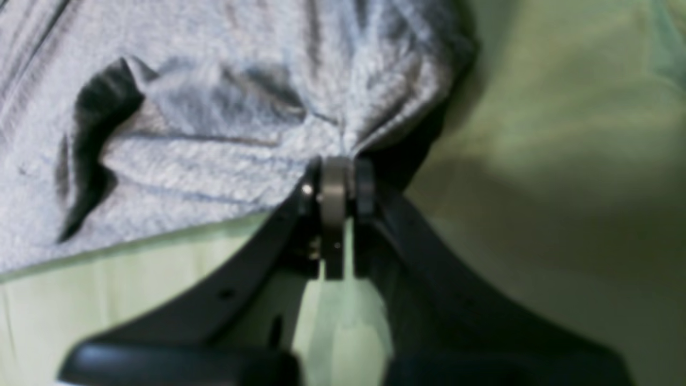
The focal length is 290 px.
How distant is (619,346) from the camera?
105mm

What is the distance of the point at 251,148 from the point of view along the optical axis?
0.482 feet

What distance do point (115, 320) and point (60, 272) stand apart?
6.8 centimetres

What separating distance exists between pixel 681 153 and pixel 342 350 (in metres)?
0.16

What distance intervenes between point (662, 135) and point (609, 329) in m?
0.07

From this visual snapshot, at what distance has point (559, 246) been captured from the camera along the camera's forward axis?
0.376 feet

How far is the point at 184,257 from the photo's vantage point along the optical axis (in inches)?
6.75

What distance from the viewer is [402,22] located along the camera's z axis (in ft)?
0.39

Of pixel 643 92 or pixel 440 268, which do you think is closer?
pixel 440 268

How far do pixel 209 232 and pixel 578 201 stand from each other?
17.2cm

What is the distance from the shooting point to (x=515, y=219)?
120 millimetres

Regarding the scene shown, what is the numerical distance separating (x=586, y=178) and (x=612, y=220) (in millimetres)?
18

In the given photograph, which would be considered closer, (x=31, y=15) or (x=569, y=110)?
(x=569, y=110)

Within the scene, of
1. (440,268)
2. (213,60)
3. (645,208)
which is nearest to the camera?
(440,268)

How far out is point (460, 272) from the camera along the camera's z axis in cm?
6.4

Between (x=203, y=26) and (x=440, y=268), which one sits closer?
(x=440, y=268)

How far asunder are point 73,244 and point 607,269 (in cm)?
29.2

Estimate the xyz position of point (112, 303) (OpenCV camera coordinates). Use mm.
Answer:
(-149, 71, 187)

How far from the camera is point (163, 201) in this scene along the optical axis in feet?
0.54

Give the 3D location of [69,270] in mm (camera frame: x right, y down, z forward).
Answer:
(-195, 55, 205)

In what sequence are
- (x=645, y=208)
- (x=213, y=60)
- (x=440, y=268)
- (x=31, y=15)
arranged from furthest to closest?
(x=31, y=15), (x=213, y=60), (x=645, y=208), (x=440, y=268)

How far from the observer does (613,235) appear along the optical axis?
109mm

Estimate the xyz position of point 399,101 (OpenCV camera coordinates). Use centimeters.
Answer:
(2.1, -3.6, 11.5)
